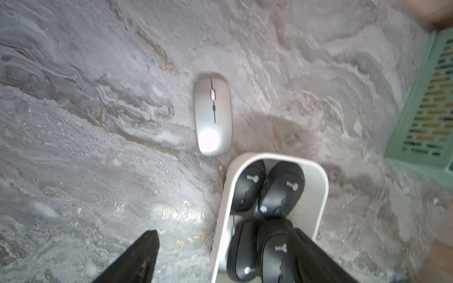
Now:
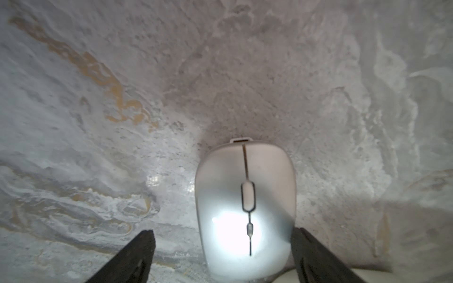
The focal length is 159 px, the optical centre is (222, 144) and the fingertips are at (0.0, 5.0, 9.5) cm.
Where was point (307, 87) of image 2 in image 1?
[231, 63]
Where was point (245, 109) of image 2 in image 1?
[211, 69]
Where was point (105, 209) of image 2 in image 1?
[147, 113]
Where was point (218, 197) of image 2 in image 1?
[202, 93]
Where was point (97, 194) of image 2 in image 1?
[146, 103]
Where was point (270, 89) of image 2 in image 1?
[219, 62]
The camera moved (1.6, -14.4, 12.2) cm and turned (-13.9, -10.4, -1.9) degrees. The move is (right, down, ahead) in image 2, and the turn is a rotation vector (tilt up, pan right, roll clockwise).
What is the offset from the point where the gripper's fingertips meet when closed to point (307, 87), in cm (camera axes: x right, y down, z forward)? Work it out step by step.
Match in image 1: (231, 63)
Lens distortion: small, but non-square pixels can throw off triangulation
Depth by eye ≈ 8.2 cm
Right of the camera = (x − centre x) × depth / focal length = (307 − 222) × 8.2 / 159 = 4.4 cm
Down from the camera = (y − centre y) × depth / focal length = (87 − 144) × 8.2 / 159 = -2.9 cm
From the fingertips = (right, down, depth) − fingertips = (4.4, -2.9, 8.2) − (0.0, 5.0, 9.5) = (4.4, -7.9, -1.3) cm
Would the fingertips close on that exact spot? no
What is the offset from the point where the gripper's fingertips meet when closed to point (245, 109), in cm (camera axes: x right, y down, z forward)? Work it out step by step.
Match in image 1: (211, 69)
Lens distortion: small, but non-square pixels can throw off triangulation
Depth by eye ≈ 8.6 cm
Right of the camera = (x − centre x) × depth / focal length = (245 − 222) × 8.6 / 159 = 1.2 cm
Down from the camera = (y − centre y) × depth / focal length = (109 − 144) × 8.6 / 159 = -1.9 cm
From the fingertips = (right, down, depth) − fingertips = (1.2, -1.9, 8.6) − (0.0, 5.0, 9.5) = (1.2, -6.9, -0.9) cm
Would the fingertips close on that exact spot? no
